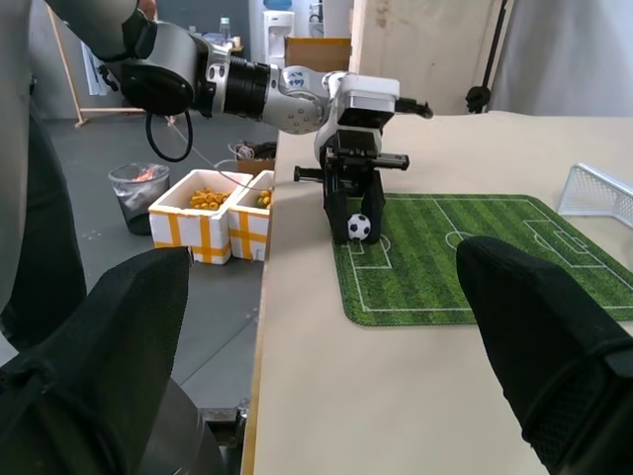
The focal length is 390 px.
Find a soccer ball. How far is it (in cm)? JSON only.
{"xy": [359, 227], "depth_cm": 33.1}
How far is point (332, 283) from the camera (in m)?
0.29
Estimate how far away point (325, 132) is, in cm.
36.8
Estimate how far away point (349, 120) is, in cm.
33.8
